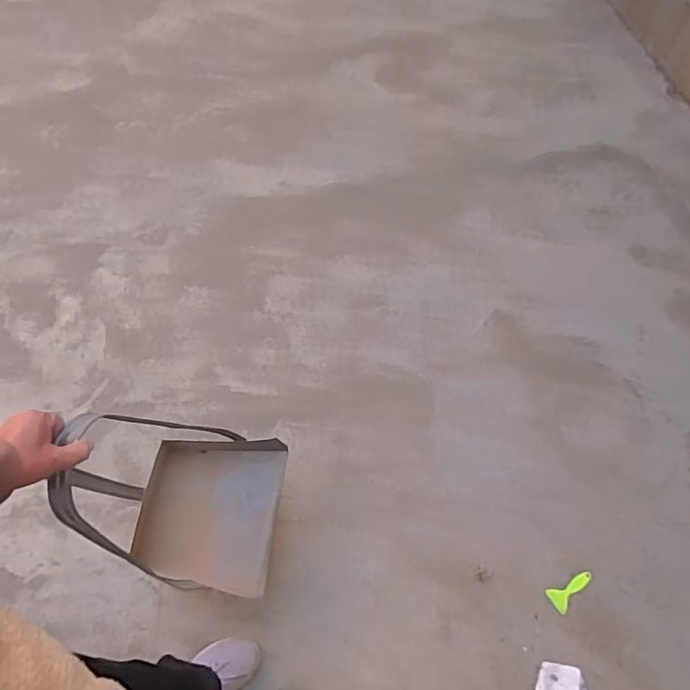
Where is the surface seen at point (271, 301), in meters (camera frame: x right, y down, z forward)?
(-0.212, -0.126, 1.493)

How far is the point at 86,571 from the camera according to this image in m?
1.173

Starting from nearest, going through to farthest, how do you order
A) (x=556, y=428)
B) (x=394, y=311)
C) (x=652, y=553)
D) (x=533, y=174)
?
1. (x=652, y=553)
2. (x=556, y=428)
3. (x=394, y=311)
4. (x=533, y=174)

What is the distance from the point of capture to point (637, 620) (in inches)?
43.76

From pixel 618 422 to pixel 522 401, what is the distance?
0.773ft

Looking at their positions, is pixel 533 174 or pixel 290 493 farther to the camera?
pixel 533 174

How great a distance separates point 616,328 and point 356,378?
0.725 meters

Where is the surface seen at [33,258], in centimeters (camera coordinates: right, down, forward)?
(-97.3, -27.1, 162.1)

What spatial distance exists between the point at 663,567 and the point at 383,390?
740mm

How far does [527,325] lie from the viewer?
1.433 metres

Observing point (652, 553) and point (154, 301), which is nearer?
point (652, 553)

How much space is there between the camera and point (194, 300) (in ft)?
4.926

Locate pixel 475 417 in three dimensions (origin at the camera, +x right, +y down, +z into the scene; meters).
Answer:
(0.332, 0.185, 1.323)

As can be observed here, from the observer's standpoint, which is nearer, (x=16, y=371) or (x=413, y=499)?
(x=413, y=499)

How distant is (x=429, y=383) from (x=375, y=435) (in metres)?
0.202

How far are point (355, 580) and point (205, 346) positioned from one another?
0.730 metres

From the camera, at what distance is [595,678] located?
3.434 ft

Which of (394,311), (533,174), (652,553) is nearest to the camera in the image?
(652,553)

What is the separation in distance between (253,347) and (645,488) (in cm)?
104.2

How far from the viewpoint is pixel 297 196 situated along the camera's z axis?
1669mm

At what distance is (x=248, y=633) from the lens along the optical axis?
111.0cm

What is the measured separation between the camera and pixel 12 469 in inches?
19.02

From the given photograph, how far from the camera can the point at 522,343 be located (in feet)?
4.640
